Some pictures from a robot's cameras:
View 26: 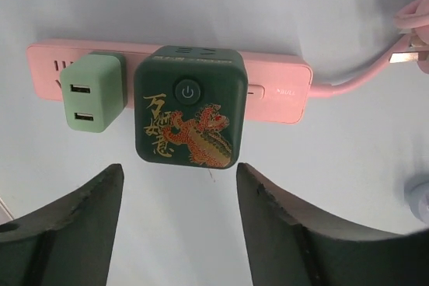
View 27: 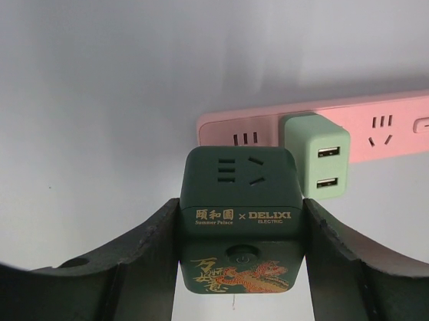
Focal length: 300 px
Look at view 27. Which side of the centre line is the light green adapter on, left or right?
Right
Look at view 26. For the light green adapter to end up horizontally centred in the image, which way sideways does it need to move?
Right
